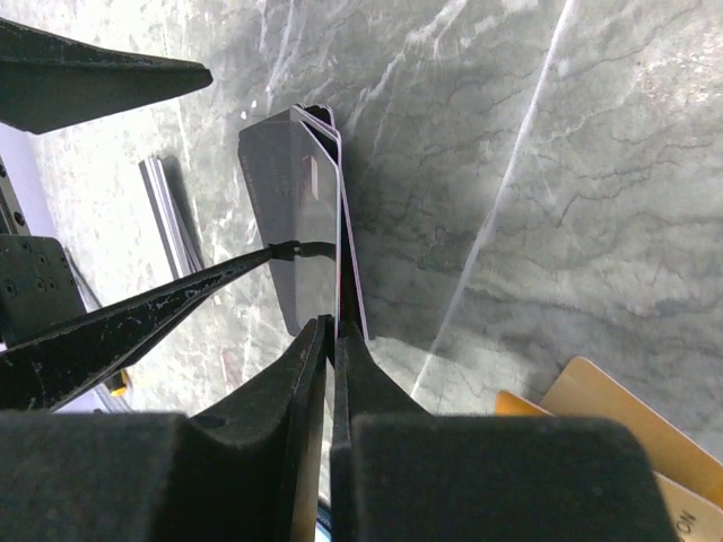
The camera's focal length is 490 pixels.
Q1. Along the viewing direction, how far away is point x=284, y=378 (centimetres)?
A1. 9.6

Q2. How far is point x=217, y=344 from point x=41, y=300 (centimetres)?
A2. 15.0

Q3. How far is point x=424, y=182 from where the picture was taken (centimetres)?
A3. 14.4

